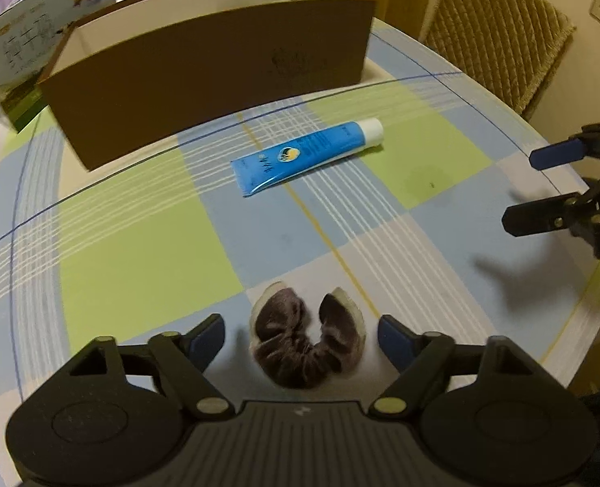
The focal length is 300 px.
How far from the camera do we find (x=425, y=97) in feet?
1.05

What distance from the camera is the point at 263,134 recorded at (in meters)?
0.27

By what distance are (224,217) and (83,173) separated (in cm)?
17.3

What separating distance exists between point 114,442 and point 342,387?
0.14 m

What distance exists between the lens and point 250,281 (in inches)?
7.79

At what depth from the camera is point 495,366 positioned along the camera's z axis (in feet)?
0.23

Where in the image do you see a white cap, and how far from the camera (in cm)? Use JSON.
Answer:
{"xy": [371, 132], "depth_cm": 24.4}

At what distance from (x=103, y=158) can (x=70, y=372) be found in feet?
0.83

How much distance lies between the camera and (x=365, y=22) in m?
0.25

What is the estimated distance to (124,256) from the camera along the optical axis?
0.668ft

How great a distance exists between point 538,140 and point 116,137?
49.7 cm

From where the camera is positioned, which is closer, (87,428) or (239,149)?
(87,428)

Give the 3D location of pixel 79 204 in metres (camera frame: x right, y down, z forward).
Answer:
(-0.206, -0.037, 0.227)

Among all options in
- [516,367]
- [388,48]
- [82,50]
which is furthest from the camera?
[388,48]

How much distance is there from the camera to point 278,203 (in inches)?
9.08

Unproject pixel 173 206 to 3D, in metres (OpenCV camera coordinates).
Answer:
(-0.102, -0.030, 0.228)

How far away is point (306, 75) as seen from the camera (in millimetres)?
285

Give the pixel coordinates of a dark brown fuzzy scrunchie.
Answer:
(306, 343)

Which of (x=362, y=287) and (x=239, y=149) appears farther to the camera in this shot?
(x=239, y=149)

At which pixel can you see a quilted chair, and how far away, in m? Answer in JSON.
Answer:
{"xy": [494, 40], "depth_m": 0.552}
